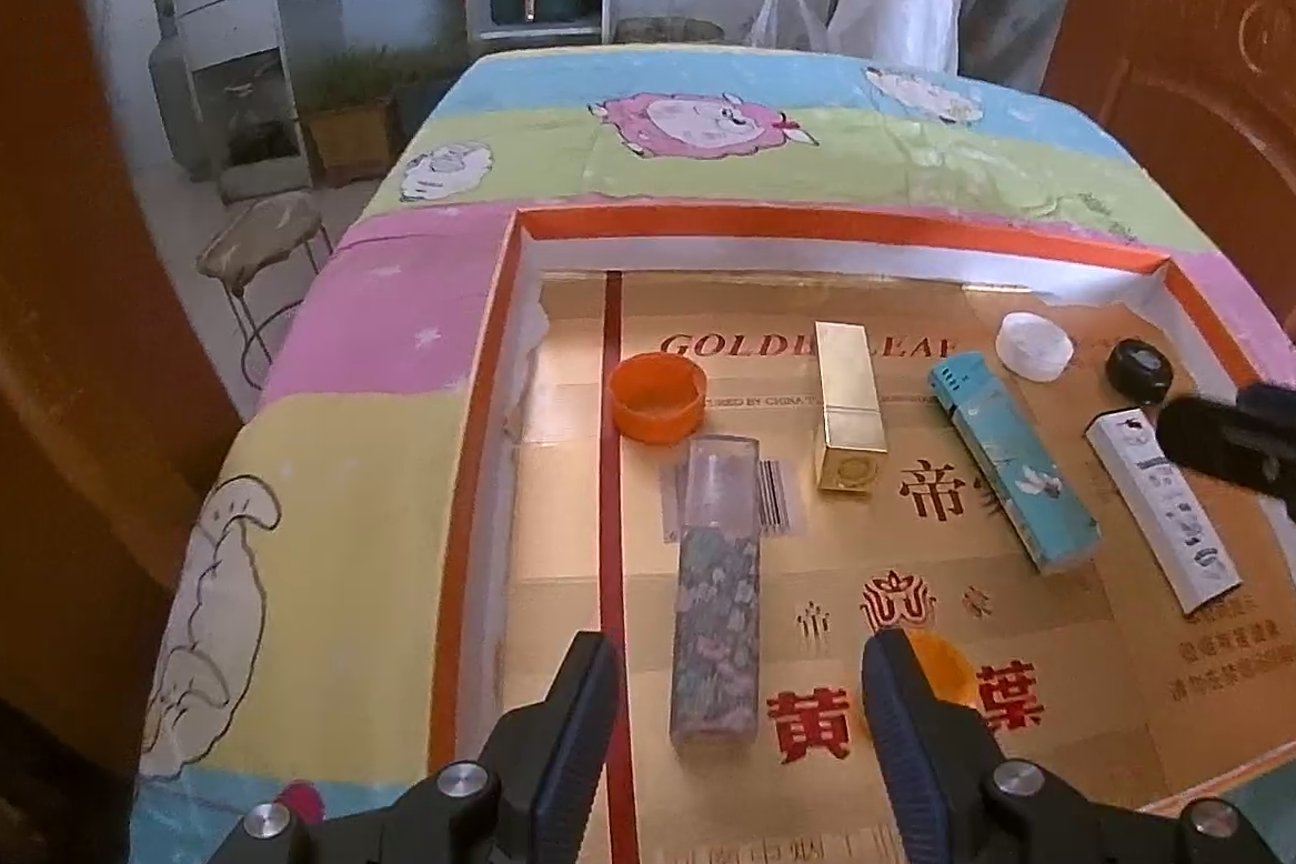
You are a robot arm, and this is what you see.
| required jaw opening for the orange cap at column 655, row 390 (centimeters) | 3 |
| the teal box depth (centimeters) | 19 |
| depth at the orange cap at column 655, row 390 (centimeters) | 22 |
